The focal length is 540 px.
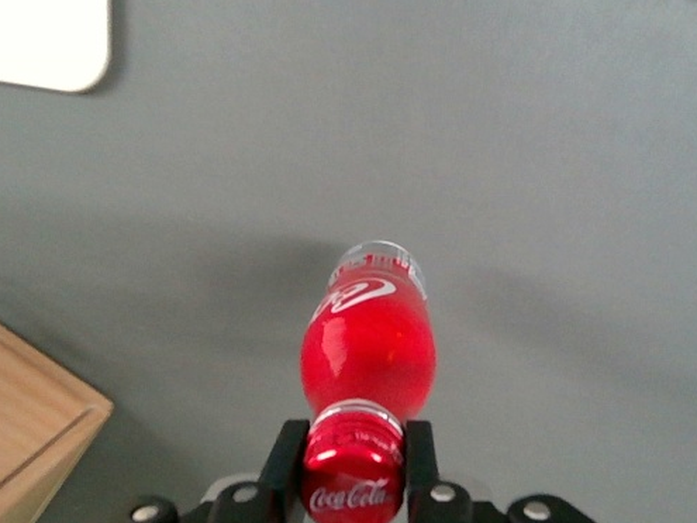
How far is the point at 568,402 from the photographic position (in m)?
0.460

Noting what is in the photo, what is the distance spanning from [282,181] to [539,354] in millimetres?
259

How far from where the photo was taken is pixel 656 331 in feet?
1.421

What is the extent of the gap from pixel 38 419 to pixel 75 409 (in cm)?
3.3

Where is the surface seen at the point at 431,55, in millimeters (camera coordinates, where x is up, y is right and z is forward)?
(152, 62, 397)

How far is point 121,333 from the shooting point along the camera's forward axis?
1.615 feet

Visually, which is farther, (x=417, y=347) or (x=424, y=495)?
(x=417, y=347)

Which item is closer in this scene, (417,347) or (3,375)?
(417,347)

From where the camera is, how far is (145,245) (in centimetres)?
46.6

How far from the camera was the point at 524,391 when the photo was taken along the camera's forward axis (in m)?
0.462

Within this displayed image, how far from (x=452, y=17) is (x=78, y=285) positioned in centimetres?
37.9

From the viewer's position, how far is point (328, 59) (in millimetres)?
407

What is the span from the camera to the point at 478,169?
41.5 cm

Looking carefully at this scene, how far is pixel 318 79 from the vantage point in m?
0.412

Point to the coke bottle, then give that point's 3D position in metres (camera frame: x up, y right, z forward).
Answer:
(359, 348), at (-0.029, 0.004, 0.179)

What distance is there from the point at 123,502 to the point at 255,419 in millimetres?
171

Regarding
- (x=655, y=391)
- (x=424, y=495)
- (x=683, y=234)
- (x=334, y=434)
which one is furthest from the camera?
(x=655, y=391)

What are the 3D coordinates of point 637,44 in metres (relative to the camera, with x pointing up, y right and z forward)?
(0.157, 0.208, 0.377)
